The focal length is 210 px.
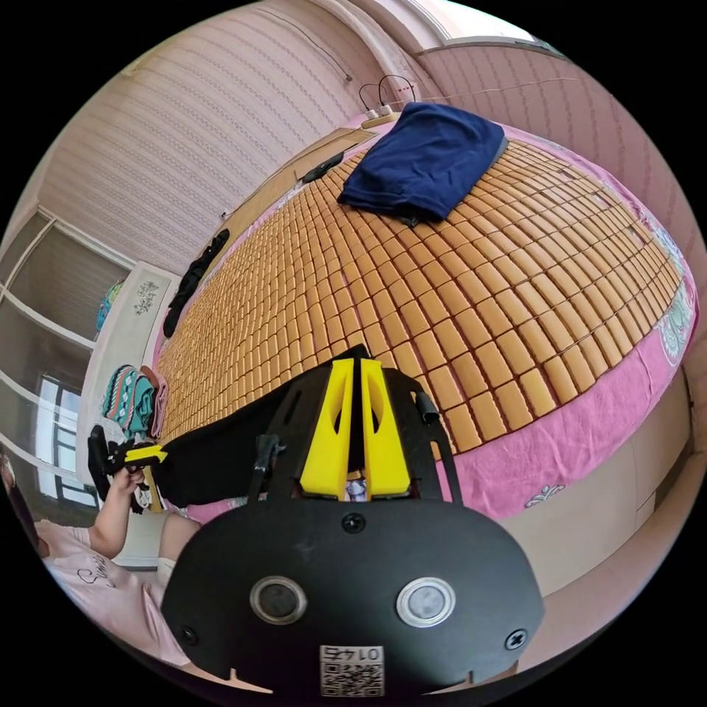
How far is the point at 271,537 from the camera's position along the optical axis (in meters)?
0.039

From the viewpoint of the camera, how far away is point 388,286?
270 millimetres

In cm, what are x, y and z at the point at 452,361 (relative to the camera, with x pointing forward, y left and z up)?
(19.7, -10.4, -0.2)

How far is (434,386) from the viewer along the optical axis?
7.90 inches

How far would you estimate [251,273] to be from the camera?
1.817 feet

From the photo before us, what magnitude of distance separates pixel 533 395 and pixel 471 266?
161 mm

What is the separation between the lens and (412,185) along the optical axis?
271 millimetres

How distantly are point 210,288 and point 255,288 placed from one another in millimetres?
529

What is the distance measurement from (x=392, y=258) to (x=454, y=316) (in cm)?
13.5

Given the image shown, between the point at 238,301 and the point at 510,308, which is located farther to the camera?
the point at 238,301

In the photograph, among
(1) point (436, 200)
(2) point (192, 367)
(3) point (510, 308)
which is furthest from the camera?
(2) point (192, 367)

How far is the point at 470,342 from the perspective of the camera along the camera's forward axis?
0.191 m

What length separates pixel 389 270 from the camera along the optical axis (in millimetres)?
275

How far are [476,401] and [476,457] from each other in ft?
0.177

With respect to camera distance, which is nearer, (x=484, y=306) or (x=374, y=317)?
(x=484, y=306)

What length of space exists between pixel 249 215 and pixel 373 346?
124.6cm

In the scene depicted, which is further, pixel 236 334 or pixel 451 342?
pixel 236 334

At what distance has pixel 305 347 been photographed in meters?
0.315

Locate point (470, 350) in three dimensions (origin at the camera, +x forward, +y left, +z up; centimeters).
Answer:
(19.0, -12.1, 0.9)

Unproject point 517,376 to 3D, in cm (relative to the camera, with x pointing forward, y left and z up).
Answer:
(15.7, -15.7, -1.5)

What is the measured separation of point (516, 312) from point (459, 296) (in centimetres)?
6.6

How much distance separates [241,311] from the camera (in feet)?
1.641

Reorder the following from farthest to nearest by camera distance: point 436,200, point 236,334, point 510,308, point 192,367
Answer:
1. point 192,367
2. point 236,334
3. point 436,200
4. point 510,308
